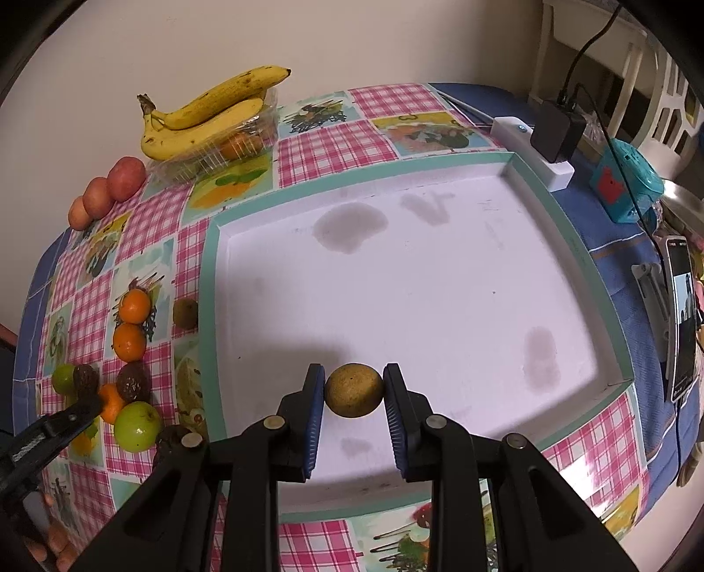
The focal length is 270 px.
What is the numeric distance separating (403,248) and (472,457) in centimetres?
16.7

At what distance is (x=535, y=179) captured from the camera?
0.611 feet

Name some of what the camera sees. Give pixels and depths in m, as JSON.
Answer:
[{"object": "smooth white tray", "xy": [211, 308], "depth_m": 0.183}]

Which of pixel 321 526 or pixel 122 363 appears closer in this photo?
pixel 321 526

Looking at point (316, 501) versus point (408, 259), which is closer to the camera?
point (316, 501)

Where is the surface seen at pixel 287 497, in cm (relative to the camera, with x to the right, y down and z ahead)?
(-4.1, 12.9, 14.0)

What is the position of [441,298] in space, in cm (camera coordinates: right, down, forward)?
(6.4, -0.2, 18.3)

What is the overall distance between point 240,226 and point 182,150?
15.1 centimetres

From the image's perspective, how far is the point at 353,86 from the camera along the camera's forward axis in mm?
351

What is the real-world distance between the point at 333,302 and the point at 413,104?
1.093ft

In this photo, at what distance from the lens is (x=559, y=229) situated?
0.576ft

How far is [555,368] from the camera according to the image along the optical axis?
15.1cm

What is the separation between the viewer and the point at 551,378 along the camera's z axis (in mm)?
149

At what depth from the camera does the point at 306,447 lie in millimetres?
69

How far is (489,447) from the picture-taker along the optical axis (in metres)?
0.07

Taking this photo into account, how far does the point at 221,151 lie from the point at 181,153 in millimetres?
54

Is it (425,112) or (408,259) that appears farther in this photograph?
(425,112)

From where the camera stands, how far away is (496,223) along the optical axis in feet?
0.67
